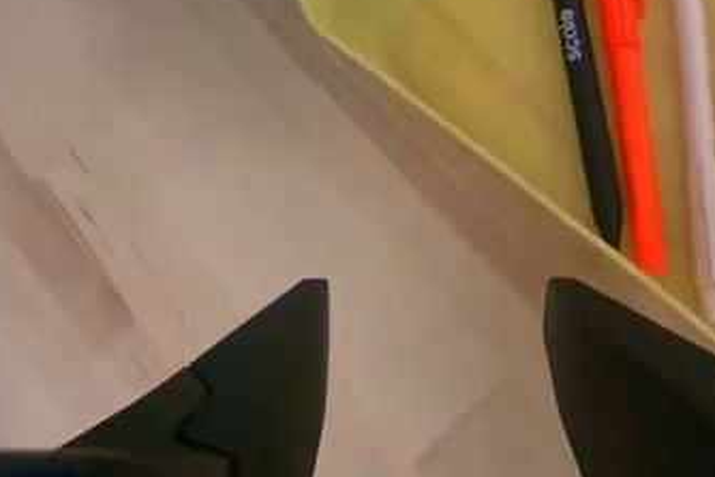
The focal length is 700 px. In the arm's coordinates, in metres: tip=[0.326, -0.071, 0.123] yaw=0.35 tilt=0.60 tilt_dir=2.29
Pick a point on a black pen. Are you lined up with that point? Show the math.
Black pen: pixel (579, 43)
Spot straight below the gripper: (510, 312)
Offset right in the image ≈ 0.027 m
Offset up in the image ≈ 0.090 m
Image right, in the arm's axes = (cos(yaw), sin(yaw)) = (cos(0.35), sin(0.35)) = (0.939, 0.343)
Image up, in the arm's axes = (-sin(yaw), cos(yaw)) = (-0.343, 0.939)
Move = offset right × image right + offset up × image up = 0.027 × (0.939, 0.343) + 0.090 × (-0.343, 0.939) = (-0.006, 0.094) m
New position = tip + move = (0.326, -0.071) + (-0.006, 0.094) = (0.320, 0.023) m
Length of the move = √((-0.006)² + 0.094²) = 0.094 m
Lined up (within 0.02 m)? 0.094 ≥ 0.02, so no
